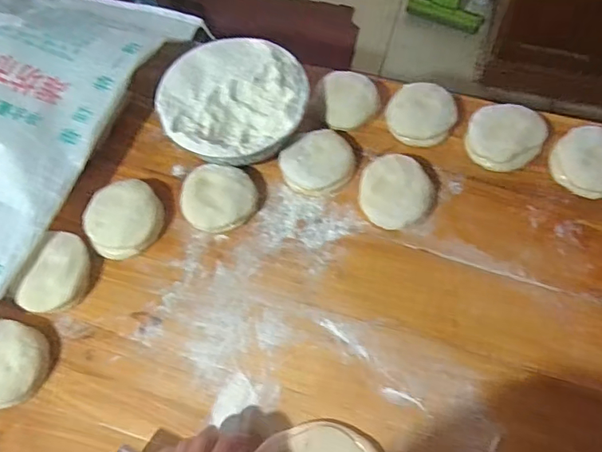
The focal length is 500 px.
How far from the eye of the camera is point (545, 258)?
61.2 cm

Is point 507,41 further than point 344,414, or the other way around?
point 507,41

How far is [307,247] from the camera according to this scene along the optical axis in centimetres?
64.9

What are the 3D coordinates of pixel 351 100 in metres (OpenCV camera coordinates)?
(0.071, -0.175, 0.695)

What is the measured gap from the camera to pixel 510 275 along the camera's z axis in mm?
606

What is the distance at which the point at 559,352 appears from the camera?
0.571 meters

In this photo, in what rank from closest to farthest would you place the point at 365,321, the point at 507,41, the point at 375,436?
the point at 375,436 < the point at 365,321 < the point at 507,41

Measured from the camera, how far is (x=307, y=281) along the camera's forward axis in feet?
2.062

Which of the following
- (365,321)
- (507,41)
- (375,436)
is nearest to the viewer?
(375,436)

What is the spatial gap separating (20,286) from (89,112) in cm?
24.6

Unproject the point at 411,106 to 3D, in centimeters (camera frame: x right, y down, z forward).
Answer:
(15.6, -16.8, 69.9)

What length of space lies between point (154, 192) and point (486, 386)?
485mm

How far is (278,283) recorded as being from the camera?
63.0 centimetres

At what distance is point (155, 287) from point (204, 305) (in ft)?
0.233

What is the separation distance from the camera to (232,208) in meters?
0.651

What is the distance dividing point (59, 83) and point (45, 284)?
27.7cm

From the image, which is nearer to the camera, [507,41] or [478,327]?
[478,327]

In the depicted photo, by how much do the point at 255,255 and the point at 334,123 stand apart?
224 mm

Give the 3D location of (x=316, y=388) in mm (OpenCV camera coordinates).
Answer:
(18, 187, 569)

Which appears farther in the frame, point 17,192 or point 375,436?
point 17,192

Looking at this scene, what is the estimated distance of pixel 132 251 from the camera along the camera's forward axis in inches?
25.97

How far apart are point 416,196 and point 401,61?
4.634 ft

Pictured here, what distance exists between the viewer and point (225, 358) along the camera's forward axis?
1.936 ft
